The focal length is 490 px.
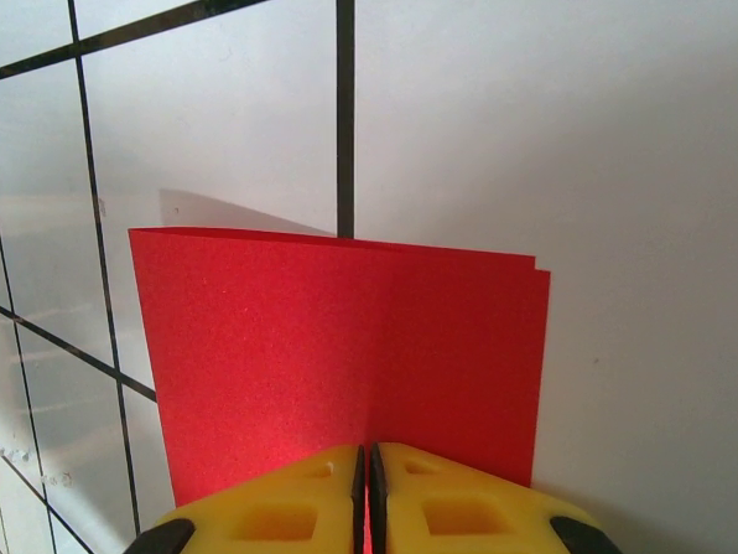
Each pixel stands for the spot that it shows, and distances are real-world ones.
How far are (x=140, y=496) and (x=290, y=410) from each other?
0.335 feet

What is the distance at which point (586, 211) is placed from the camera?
63 millimetres

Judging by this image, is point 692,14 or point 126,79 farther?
point 126,79

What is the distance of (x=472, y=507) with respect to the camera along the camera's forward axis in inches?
2.74

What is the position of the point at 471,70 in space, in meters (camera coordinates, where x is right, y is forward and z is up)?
(0.014, 0.069, 0.029)

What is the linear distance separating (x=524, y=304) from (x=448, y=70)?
3.5 centimetres

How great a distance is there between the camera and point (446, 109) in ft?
0.237

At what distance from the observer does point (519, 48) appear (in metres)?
0.065

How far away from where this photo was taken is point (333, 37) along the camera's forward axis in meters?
0.082

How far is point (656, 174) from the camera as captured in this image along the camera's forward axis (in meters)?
0.058

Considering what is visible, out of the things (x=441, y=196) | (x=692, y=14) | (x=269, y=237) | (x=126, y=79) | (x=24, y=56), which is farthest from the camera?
(x=24, y=56)

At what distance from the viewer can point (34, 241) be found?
18.5 centimetres

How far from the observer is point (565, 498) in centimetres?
7.1

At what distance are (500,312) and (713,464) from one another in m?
0.031

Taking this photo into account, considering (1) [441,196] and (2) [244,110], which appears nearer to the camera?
(1) [441,196]

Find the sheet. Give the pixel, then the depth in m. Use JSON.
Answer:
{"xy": [336, 346], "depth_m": 0.091}

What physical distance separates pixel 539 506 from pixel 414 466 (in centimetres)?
2.1

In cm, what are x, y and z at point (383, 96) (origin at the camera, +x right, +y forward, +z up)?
(0.2, 7.8, 2.9)
